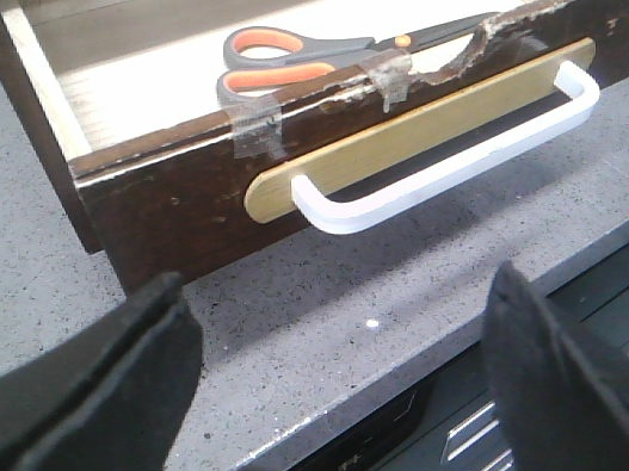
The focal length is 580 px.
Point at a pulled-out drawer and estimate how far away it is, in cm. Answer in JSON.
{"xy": [103, 22], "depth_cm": 37.8}
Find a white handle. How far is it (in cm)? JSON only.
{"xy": [361, 215], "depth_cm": 22.8}
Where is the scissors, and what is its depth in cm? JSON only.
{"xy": [308, 57], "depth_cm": 33.8}
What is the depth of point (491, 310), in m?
0.110
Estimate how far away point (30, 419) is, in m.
0.067
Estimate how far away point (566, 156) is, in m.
0.468
